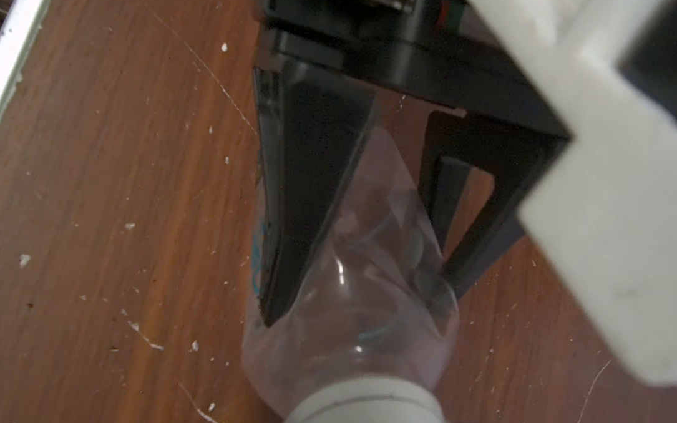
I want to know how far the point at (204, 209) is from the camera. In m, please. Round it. I'd estimate 0.22 m.
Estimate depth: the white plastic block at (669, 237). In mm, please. Looks like 45 mm.
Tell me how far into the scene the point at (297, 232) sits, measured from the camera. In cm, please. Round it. I'd estimate 11 cm.
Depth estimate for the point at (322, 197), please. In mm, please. 108 mm.
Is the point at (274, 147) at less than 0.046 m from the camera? no
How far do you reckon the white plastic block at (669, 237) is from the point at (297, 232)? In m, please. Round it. 0.08 m or so.
